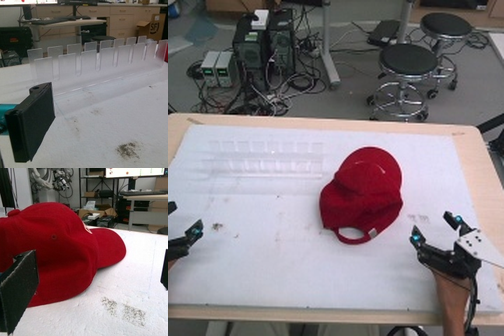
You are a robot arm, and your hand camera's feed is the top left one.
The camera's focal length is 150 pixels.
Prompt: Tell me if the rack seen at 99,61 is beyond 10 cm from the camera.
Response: Yes

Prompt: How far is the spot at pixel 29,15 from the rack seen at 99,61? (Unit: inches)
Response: Approx. 65.8 in

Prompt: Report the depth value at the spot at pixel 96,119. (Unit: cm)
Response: Approx. 20.7 cm

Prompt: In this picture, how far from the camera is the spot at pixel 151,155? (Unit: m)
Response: Approx. 0.151 m

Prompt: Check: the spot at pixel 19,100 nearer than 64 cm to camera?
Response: Yes

